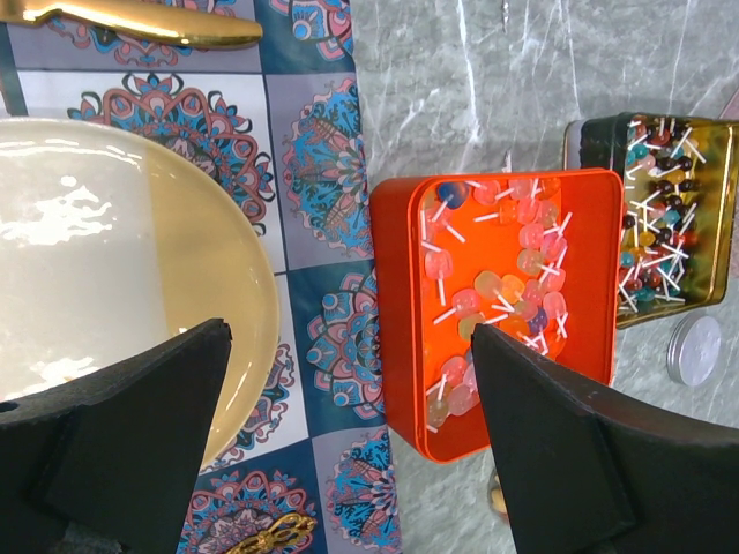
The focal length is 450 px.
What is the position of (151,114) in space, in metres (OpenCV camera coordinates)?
(-0.112, -0.086, 0.233)

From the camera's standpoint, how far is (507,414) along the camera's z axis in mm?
115

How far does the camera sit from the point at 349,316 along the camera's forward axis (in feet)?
0.990

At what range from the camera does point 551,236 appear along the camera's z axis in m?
0.375

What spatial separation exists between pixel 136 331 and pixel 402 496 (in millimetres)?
239

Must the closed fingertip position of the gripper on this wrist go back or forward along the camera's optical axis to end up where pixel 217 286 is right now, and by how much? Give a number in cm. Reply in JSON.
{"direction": "forward", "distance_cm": 10.6}

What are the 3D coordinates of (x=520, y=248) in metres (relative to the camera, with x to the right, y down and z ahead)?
(0.122, -0.025, 0.363)

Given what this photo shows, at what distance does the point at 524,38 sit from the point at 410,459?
336 mm

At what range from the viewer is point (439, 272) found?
327 millimetres

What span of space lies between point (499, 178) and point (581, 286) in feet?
0.511

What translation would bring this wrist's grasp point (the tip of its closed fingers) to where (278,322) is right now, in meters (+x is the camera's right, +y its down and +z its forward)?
(-0.047, 0.008, 0.120)

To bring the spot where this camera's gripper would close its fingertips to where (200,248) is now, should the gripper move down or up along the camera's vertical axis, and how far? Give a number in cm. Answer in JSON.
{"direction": "up", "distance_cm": 3.5}

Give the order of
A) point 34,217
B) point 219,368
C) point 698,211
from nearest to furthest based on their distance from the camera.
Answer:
point 219,368 → point 34,217 → point 698,211

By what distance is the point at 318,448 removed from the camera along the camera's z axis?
0.312 m

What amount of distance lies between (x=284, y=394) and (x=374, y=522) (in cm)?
13.1

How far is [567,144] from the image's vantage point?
37.4 cm

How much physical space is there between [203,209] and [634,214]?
1.242 feet

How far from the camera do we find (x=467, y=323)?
34.9cm

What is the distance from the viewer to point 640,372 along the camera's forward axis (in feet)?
1.578

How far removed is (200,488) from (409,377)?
0.481 feet

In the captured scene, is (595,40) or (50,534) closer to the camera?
(50,534)

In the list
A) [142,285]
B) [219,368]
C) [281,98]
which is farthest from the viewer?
[281,98]

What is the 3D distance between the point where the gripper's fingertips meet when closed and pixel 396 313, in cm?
13.8

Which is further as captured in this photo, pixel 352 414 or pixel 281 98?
pixel 352 414

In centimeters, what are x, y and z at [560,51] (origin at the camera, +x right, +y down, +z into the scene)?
(15.4, -18.2, 35.7)

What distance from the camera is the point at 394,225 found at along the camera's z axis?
0.892ft

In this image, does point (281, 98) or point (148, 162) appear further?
point (281, 98)
